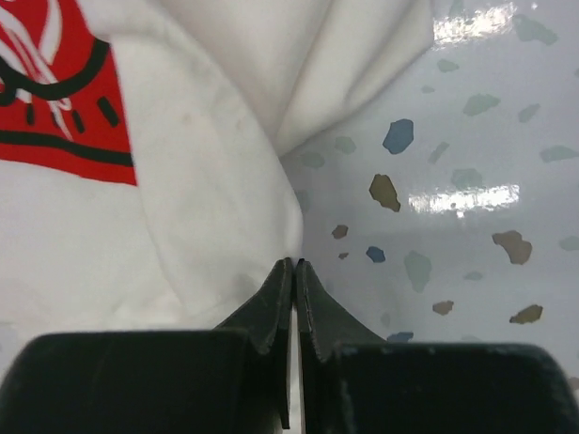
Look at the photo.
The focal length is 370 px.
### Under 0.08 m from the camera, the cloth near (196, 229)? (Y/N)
N

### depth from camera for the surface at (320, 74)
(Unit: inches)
approx. 5.9 in

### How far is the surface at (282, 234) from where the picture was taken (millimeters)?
approx. 156 mm

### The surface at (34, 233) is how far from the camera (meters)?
approx. 0.219 m

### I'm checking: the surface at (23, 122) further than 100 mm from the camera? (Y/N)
Y

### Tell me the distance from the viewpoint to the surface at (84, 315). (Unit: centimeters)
approx. 22.9 cm

